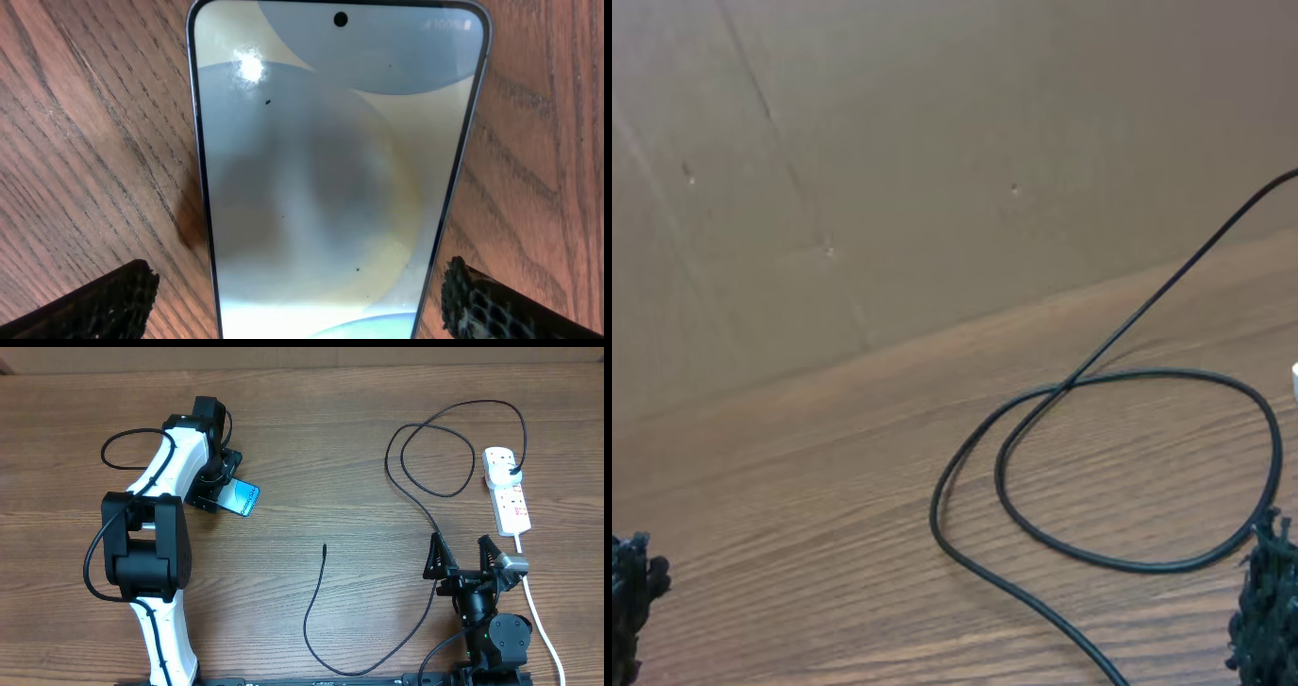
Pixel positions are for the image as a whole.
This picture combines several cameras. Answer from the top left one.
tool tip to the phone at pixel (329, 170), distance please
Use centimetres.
3.5 centimetres

